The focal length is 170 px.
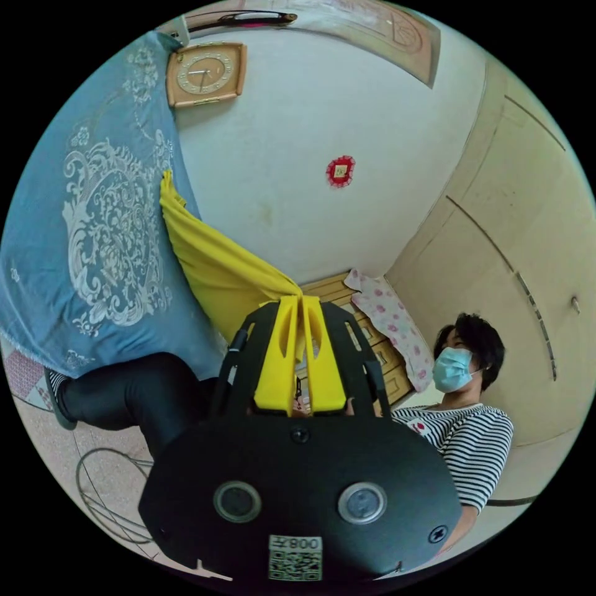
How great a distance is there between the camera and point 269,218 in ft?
5.615

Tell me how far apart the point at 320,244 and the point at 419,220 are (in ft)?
6.892

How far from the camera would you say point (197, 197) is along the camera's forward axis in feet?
3.882

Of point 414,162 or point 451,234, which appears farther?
point 451,234

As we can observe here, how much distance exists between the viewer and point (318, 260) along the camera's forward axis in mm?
2665

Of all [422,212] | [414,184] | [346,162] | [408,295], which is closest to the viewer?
[346,162]

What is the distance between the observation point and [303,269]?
273.9 centimetres

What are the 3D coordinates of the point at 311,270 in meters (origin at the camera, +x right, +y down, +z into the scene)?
(0.186, -0.529, 2.832)

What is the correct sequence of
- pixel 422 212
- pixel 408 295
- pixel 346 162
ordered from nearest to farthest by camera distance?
pixel 346 162, pixel 422 212, pixel 408 295

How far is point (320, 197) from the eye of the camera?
1.707m

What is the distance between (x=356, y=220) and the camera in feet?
7.156

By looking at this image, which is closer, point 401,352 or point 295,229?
point 295,229

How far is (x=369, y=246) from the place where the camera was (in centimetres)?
277.9

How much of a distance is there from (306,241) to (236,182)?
118.8 centimetres

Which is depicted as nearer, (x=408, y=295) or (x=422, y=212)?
(x=422, y=212)

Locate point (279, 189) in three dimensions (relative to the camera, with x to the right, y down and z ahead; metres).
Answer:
(-0.201, -1.079, 1.463)

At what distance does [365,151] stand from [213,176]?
4.919ft

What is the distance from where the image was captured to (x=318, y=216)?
1.933 meters

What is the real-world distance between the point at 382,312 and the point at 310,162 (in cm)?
259.4

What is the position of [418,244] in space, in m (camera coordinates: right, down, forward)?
(2.319, -1.130, 2.858)

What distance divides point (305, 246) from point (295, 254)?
18.5 centimetres

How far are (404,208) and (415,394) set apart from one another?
9.857ft

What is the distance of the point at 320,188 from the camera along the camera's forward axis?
1.601m
